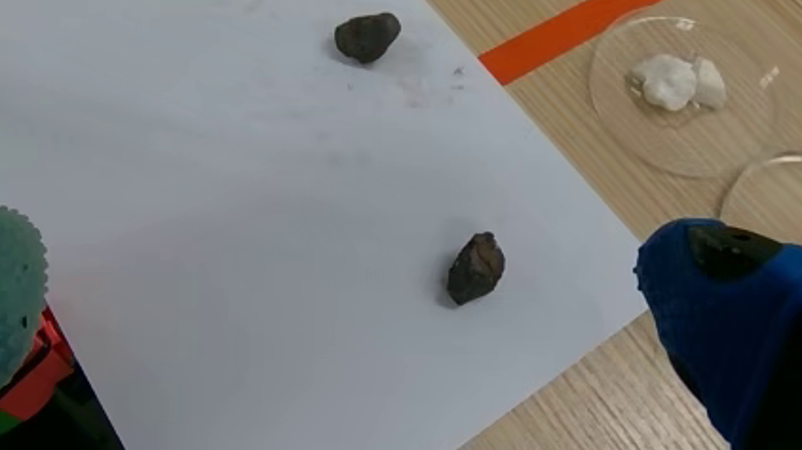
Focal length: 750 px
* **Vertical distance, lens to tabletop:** 0.281 meters.
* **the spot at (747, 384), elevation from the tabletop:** 0.192 meters.
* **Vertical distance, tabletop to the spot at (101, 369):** 0.000 meters.
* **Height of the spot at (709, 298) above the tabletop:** 0.192 meters.
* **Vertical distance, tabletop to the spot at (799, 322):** 0.203 meters.
